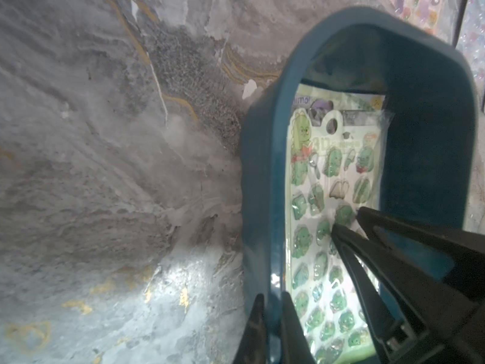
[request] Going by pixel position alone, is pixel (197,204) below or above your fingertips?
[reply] Above.
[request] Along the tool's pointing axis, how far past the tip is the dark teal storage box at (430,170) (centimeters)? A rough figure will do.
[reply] ~8 cm.
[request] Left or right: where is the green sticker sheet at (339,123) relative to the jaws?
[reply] Right.
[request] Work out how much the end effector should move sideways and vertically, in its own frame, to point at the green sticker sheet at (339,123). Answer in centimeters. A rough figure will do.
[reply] 5 cm to the right, 6 cm up.
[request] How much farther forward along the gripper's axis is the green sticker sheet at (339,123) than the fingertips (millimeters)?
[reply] ~84 mm.
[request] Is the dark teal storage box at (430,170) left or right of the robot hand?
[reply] Right.
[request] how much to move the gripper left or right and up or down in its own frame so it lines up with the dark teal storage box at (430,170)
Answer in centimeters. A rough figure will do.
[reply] 12 cm to the right, 3 cm up.
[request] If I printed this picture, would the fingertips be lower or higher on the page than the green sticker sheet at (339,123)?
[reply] Lower.
